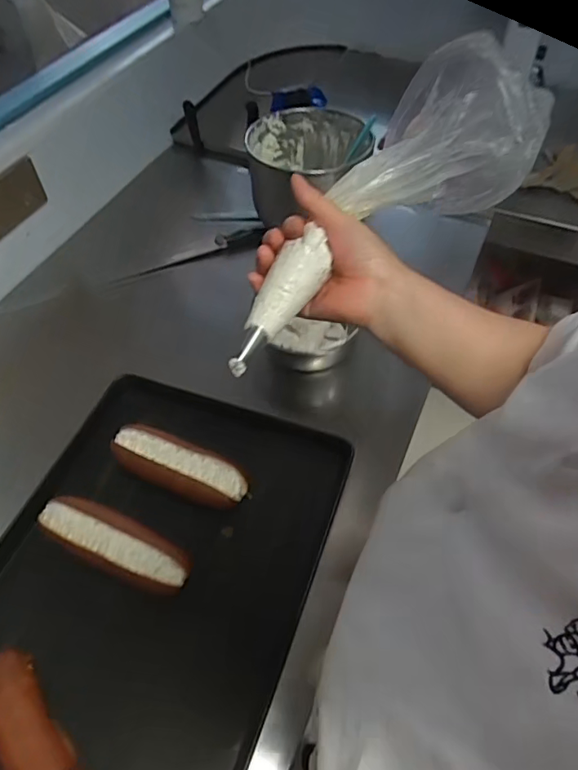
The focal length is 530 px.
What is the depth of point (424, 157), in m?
0.400
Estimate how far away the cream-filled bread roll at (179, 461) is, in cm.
74.3
